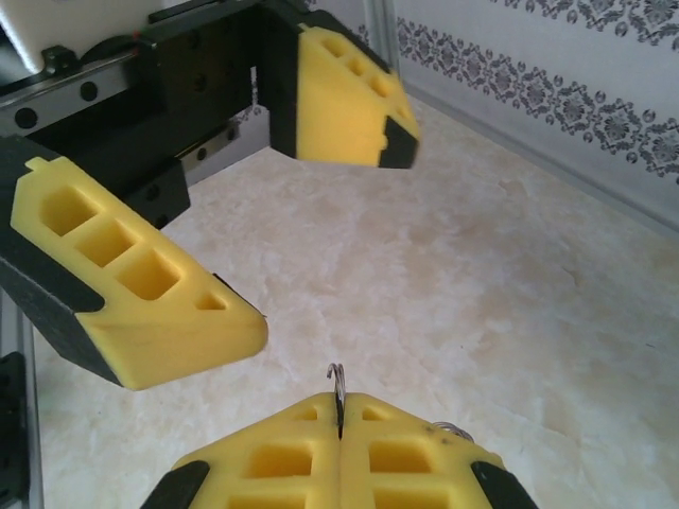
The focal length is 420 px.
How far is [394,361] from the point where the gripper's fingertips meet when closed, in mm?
355

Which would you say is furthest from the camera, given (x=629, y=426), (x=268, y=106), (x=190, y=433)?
(x=190, y=433)

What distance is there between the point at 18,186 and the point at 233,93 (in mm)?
102

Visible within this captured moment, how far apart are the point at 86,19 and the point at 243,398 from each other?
38.7 centimetres

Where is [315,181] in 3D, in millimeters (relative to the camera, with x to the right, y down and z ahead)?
(-38, -120, 652)

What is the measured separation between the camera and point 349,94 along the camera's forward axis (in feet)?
0.530

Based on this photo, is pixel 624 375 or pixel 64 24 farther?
pixel 624 375

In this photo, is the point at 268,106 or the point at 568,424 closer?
the point at 268,106

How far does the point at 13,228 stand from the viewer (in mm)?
84

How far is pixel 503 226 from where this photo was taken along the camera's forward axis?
522 mm

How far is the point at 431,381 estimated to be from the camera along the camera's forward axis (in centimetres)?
41.5

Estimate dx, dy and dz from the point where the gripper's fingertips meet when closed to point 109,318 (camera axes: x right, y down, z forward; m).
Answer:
(-0.047, -0.023, -0.009)

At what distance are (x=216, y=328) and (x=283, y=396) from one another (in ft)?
1.203

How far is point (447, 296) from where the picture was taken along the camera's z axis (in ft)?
1.556

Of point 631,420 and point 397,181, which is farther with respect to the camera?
point 397,181

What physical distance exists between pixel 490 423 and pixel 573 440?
68mm

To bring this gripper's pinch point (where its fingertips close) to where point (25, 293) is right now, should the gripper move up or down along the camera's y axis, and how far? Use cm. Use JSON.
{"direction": "up", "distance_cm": 2.8}

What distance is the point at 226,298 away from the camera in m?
0.096

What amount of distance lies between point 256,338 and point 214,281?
1.7 centimetres

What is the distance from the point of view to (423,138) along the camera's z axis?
26.35 inches

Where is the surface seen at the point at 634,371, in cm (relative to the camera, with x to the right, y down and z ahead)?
(27.3, 10.4, 38.2)

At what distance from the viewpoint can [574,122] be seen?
0.538 metres

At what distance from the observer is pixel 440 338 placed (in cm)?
44.2

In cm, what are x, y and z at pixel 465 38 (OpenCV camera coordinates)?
(19.0, -33.4, 62.7)

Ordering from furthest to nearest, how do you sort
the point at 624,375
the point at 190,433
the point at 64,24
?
the point at 190,433 → the point at 624,375 → the point at 64,24

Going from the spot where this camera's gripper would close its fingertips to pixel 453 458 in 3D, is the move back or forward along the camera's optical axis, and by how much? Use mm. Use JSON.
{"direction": "back", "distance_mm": 29}

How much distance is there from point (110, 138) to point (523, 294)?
43.2 cm
